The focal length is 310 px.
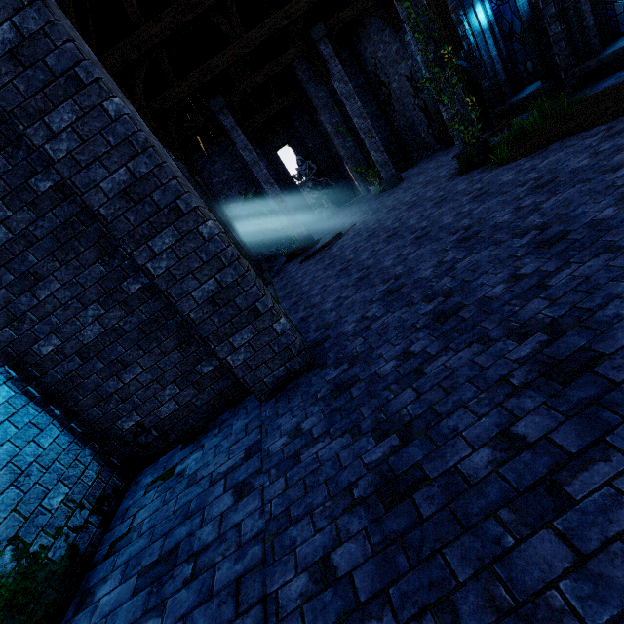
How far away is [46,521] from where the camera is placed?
3.59 metres

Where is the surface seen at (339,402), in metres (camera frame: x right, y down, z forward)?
(0.31, 1.01, 3.49)

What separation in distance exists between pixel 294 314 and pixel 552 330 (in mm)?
5212

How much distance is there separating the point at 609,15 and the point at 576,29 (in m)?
0.72

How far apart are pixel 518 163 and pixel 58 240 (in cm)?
857

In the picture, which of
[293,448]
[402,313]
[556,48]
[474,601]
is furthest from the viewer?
[556,48]

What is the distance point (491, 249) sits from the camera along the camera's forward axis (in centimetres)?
434

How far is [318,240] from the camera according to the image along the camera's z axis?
14703 mm

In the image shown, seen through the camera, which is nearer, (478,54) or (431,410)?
(431,410)

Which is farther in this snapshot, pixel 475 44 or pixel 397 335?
pixel 475 44

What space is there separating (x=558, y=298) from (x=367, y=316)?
2.48 metres

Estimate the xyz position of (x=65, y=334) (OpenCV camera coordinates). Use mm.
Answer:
(-3409, 317, 4320)

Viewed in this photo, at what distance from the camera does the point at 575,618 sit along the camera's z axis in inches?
51.7

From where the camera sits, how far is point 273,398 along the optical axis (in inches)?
176

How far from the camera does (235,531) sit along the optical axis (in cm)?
286

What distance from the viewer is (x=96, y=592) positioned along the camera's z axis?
10.8ft

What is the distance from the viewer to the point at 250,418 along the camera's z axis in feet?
14.4

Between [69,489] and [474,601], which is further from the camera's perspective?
[69,489]

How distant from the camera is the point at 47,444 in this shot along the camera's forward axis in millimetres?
4141

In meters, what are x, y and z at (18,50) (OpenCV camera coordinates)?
(-2.94, -2.61, 3.12)

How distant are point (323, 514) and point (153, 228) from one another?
3492mm

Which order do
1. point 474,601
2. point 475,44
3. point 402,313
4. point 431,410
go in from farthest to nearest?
point 475,44, point 402,313, point 431,410, point 474,601

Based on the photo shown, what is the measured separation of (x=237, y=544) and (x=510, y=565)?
7.04 ft
